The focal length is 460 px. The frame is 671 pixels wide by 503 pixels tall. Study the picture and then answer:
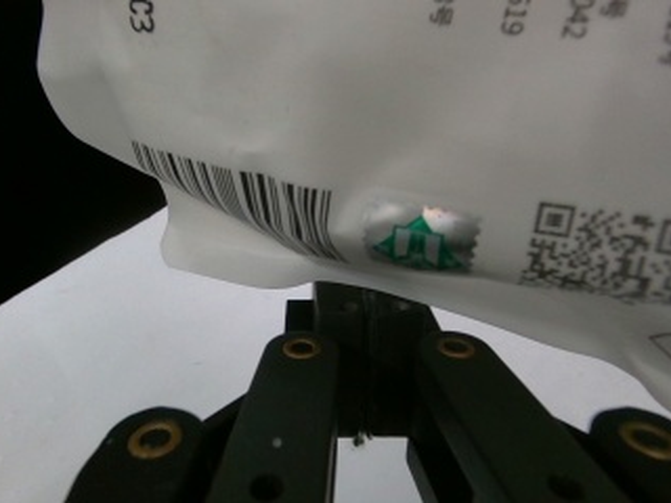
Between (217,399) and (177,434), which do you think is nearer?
(177,434)

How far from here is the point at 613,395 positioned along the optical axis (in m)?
0.18

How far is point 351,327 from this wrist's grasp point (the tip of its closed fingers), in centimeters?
2.6

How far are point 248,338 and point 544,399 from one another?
144 millimetres

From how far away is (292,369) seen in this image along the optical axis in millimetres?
72

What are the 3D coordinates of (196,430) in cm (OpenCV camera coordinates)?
(-1.9, 2.4, 6.0)

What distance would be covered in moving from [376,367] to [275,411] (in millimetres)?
27

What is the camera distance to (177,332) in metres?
0.26

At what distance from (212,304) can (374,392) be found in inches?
8.21

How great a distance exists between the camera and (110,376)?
0.25 meters

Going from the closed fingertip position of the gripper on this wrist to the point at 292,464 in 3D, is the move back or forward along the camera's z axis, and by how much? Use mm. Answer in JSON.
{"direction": "back", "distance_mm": 59}

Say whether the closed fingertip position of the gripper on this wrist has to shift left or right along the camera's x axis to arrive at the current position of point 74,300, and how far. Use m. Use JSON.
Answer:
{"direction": "left", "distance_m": 0.189}

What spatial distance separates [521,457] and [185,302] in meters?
0.26

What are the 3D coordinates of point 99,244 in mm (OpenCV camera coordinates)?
(-204, -6, 383)

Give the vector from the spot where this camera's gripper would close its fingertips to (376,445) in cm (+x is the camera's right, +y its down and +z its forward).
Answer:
(1.3, 7.1, 7.0)

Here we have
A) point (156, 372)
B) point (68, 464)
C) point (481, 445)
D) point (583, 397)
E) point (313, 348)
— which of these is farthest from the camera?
point (156, 372)

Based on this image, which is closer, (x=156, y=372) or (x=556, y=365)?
(x=556, y=365)

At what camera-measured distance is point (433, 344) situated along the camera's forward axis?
0.261ft

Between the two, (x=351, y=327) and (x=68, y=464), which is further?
(x=68, y=464)

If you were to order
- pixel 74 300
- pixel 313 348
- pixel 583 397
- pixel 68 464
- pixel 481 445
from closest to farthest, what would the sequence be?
pixel 481 445 → pixel 313 348 → pixel 583 397 → pixel 68 464 → pixel 74 300

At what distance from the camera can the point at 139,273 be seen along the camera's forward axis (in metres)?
0.32

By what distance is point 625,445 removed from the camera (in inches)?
2.40

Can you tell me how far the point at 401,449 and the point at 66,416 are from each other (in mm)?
176

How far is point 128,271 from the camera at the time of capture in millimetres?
327

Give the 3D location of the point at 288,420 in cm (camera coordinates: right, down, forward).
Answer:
(-0.6, 2.3, 6.0)

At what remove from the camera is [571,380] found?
0.19m

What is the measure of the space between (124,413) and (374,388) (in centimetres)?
19.0
